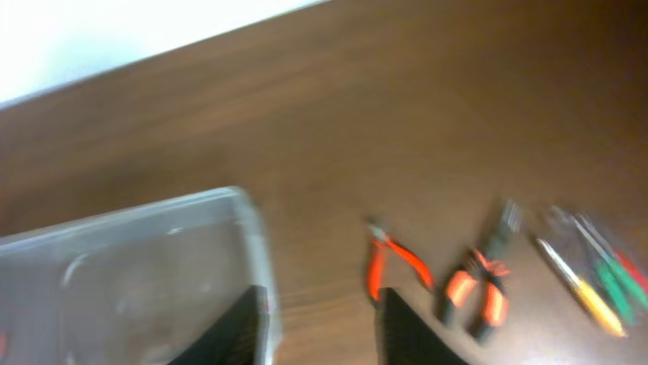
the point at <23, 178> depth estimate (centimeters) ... 48
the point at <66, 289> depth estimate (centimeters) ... 44
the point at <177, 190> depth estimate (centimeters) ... 45
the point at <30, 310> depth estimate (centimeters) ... 43
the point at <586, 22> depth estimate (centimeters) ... 44
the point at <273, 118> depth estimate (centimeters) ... 46
